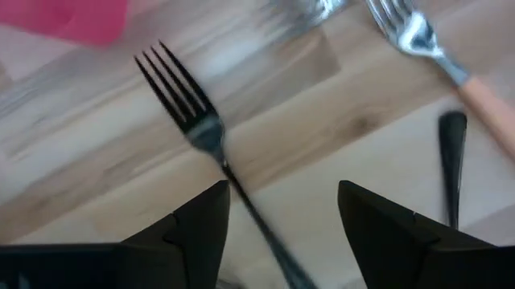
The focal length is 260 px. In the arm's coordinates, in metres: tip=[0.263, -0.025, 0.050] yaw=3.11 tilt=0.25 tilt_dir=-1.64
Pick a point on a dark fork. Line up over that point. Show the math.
Dark fork: at (199, 127)
Where the gripper would land: (275, 167)
Error right in the image ≈ -0.048 m
Error up in the image ≈ 0.026 m
Image right, in the arm's axes = (cos(yaw), sin(yaw)) = (cos(3.11), sin(3.11)) = (-1.000, 0.032)
Image up, in the arm's axes = (-sin(yaw), cos(yaw)) = (-0.032, -1.000)
Move = error right · image right + error up · image up = -0.048 · (-1.000, 0.032) + 0.026 · (-0.032, -1.000) = (0.047, -0.028) m
New position = tip + move = (0.263, -0.025) + (0.047, -0.028) = (0.310, -0.053) m
Distance to move = √(0.047² + (-0.028)²) = 0.055 m
Lined up to begin with (within 0.02 m)? 0.055 ≥ 0.02, so no
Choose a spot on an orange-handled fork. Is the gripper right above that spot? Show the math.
Orange-handled fork: at (438, 59)
Where the gripper would land: (275, 167)
Error right in the image ≈ 0.101 m
Error up in the image ≈ 0.068 m
Image right, in the arm's axes = (cos(yaw), sin(yaw)) = (cos(3.11), sin(3.11)) = (-1.000, 0.032)
Image up, in the arm's axes = (-sin(yaw), cos(yaw)) = (-0.032, -1.000)
Move = error right · image right + error up · image up = 0.101 · (-1.000, 0.032) + 0.068 · (-0.032, -1.000) = (-0.103, -0.065) m
New position = tip + move = (0.263, -0.025) + (-0.103, -0.065) = (0.160, -0.090) m
Distance to move = √((-0.103)² + (-0.065)²) = 0.122 m
Lined up (within 0.02 m)? 0.122 ≥ 0.02, so no
